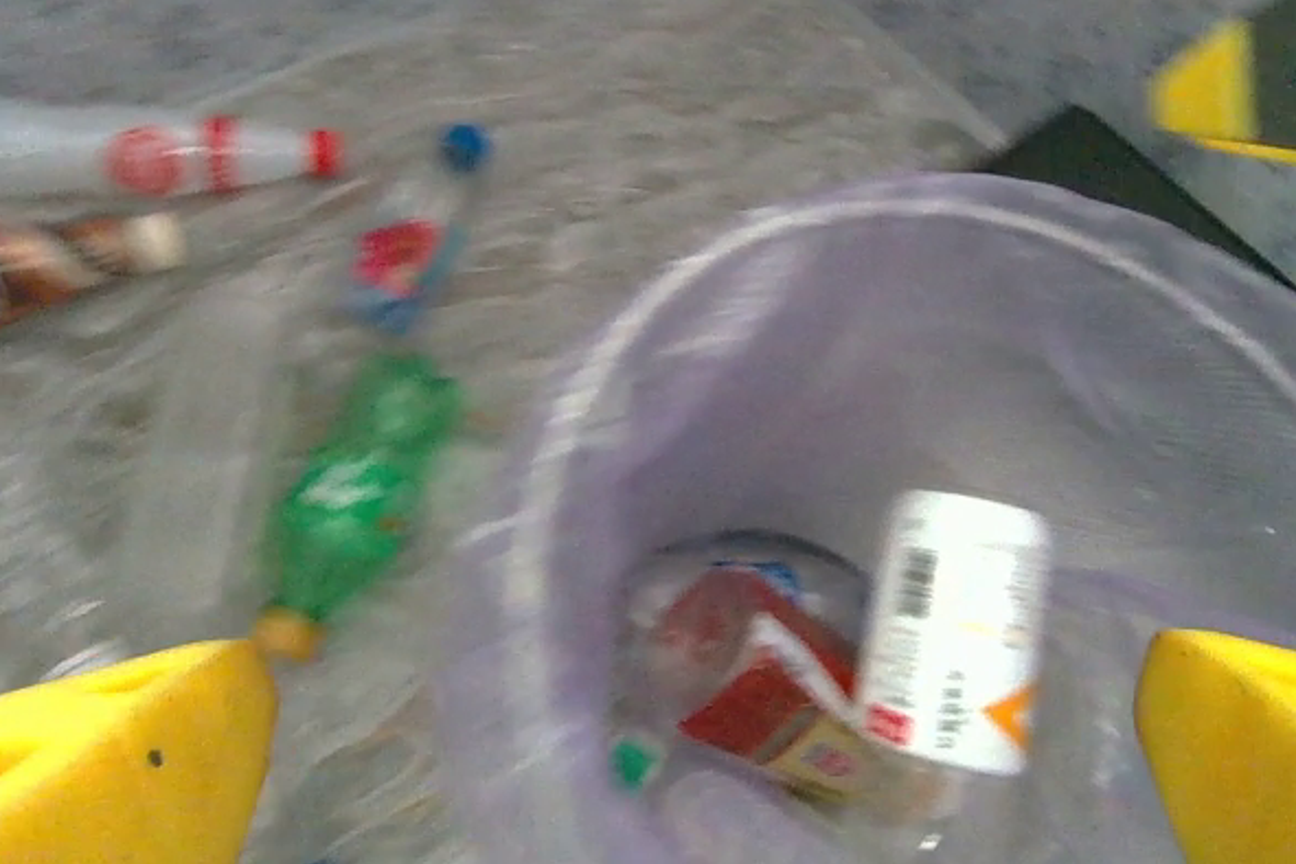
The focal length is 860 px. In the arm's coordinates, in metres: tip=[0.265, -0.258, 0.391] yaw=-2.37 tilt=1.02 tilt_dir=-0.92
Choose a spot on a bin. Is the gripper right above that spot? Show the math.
Bin: pixel (1204, 470)
Spot straight below the gripper: (605, 782)
Offset right in the picture ≈ 0.209 m
Offset up in the picture ≈ 0.108 m
Picture right, in the arm's axes = (cos(yaw), sin(yaw)) = (cos(-2.37), sin(-2.37)) = (-0.717, -0.697)
Picture up, in the arm's axes = (-sin(yaw), cos(yaw)) = (0.697, -0.717)
Move = offset right × picture right + offset up × picture up = 0.209 × (-0.717, -0.697) + 0.108 × (0.697, -0.717) = (-0.075, -0.223) m
Target = tip + move = (0.265, -0.258) + (-0.075, -0.223) = (0.190, -0.481) m
Length of the move = √((-0.075)² + (-0.223)²) = 0.235 m
Lined up (within 0.02 m)? 0.235 ≥ 0.02, so no
